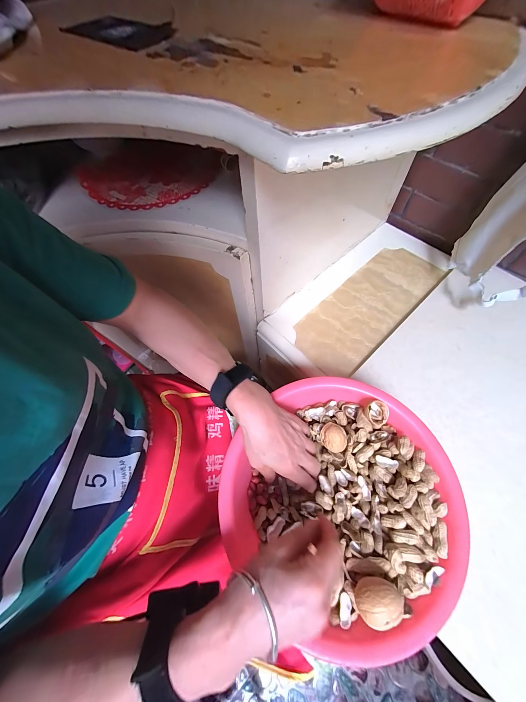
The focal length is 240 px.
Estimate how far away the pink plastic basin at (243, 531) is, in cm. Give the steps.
Edge pixels: (343, 377), (343, 666)
Physical span ≈ 34.5 cm
Span in the image = 666 − 377 = 289 px
Distance from the camera = focal length × physical span / span in the image = 240 × 34.5 / 289 = 28.7 cm
